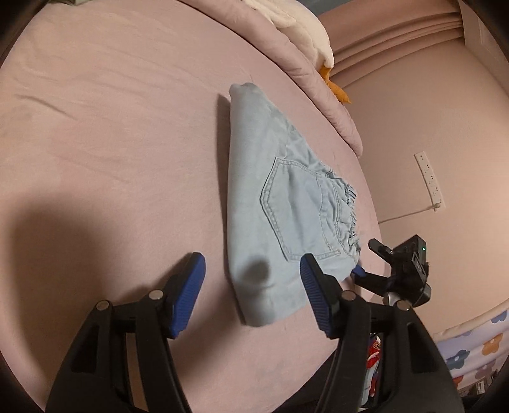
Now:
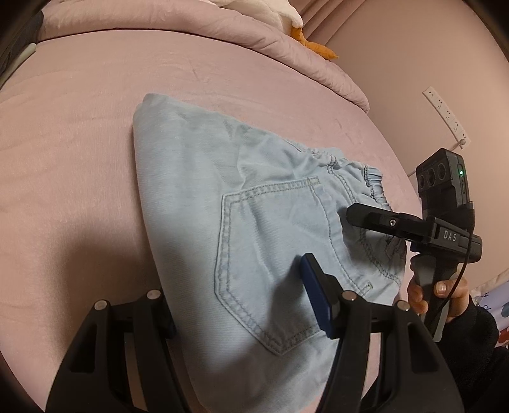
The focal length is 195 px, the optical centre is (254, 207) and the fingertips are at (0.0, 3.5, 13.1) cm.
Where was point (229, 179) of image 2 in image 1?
[281, 150]
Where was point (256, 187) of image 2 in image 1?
[292, 161]
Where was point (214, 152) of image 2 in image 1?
[278, 133]
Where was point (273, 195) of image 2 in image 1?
[299, 169]
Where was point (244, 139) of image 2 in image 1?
[291, 134]
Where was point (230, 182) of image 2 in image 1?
[281, 152]
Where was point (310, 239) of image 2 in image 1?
[311, 205]
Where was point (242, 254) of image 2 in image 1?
[279, 189]
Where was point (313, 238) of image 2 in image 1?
[313, 206]
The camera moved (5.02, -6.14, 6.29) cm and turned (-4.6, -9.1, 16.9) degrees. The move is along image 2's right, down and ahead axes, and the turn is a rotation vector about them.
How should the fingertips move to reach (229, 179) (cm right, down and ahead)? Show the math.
Same point in image 1: (281, 150)
Lens distortion: small
Without the rotation = (281, 150) rotated by (4.6, 9.1, -16.9) degrees = (293, 120)
Disparity in x = 293 - 229 = 64 px
Pixels from centre = 293 - 254 = 39 px
Depth = (focal length * move right - pixels from centre * move ahead) / disparity = (195 * 5.02 - 39 * 6.29) / 64 = (978.9 - 245.31) / 64 = 733.59 / 64 = 11.5 cm
Right of the camera = (x - centre x) * depth / focal length = (229 - 254) * 11.5 / 195 = -1.5 cm
Down from the camera = (y - centre y) * depth / focal length = (179 - 207) * 11.5 / 195 = -1.7 cm
Offset = (right, down, depth) - fingertips = (-1.5, -1.7, 11.5) - (0.0, 3.5, 13.1) = (-1.5, -5.2, -1.6) cm
If I closed now, would that point be between the fingertips? no
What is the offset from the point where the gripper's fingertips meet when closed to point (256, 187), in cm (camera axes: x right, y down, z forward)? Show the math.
Same point in image 1: (292, 161)
Lens distortion: small
Without the rotation = (292, 161) rotated by (4.6, 9.1, -16.9) degrees = (308, 128)
Disparity in y = 128 - 187 = -59 px
Pixels from centre = 128 - 207 = -79 px
Depth = (focal length * move down - pixels from centre * move ahead) / disparity = (195 * (-6.14) - (-79) * 6.29) / (-59) = (-1197.3 - (-496.91)) / (-59) = -700.39 / (-59) = 11.9 cm
Right of the camera = (x - centre x) * depth / focal length = (256 - 254) * 11.9 / 195 = 0.1 cm
Down from the camera = (y - centre y) * depth / focal length = (187 - 207) * 11.9 / 195 = -1.2 cm
Offset = (right, down, depth) - fingertips = (0.1, -1.2, 11.9) - (0.0, 3.5, 13.1) = (0.1, -4.7, -1.2) cm
If I closed now, would that point be between the fingertips? no
